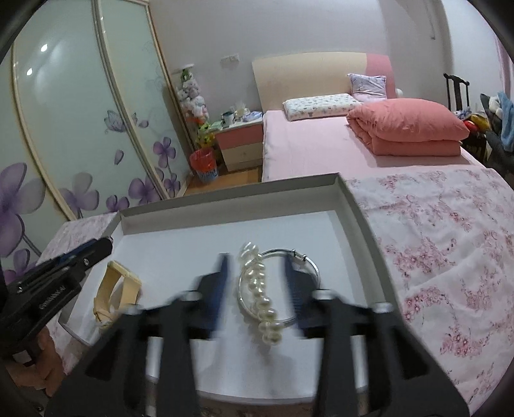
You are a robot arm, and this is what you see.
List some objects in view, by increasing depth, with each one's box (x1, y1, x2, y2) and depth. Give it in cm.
1. silver bangle bracelet: [238, 243, 321, 331]; 16.8 cm
2. white shallow box: [60, 174, 397, 404]; 22.5 cm
3. pink bed: [262, 110, 482, 181]; 103.5 cm
4. white patterned pillow: [283, 94, 361, 121]; 133.1 cm
5. purple pillow: [348, 73, 387, 103]; 141.7 cm
6. pink nightstand: [216, 117, 263, 172]; 174.9 cm
7. red trash can: [190, 147, 218, 183]; 176.3 cm

